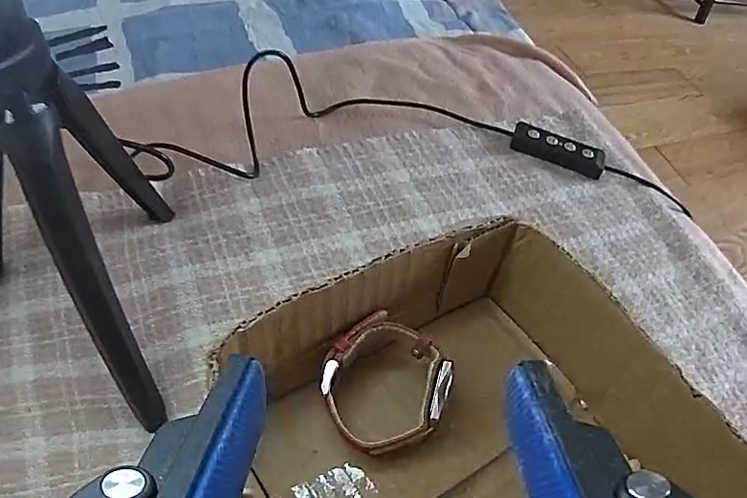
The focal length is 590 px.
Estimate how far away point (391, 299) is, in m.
0.267
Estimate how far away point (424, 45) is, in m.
0.491
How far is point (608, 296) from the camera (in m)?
0.250
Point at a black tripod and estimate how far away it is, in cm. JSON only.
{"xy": [25, 99], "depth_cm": 17.6}
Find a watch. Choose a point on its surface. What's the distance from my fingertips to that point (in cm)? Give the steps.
Where the fingertips would meet: pixel (379, 374), depth ≈ 13.1 cm
Watch: pixel (439, 371), depth ≈ 25.0 cm
Ahead = object depth − fingertip depth = 25.0 − 13.1 = 11.9 cm
Right of the fingertips ≈ 2.6 cm
Down from the fingertips ≈ 3.0 cm
Total distance = √(ahead² + right² + down²) = √(11.9² + 2.6² + 3.0²) = 12.5 cm
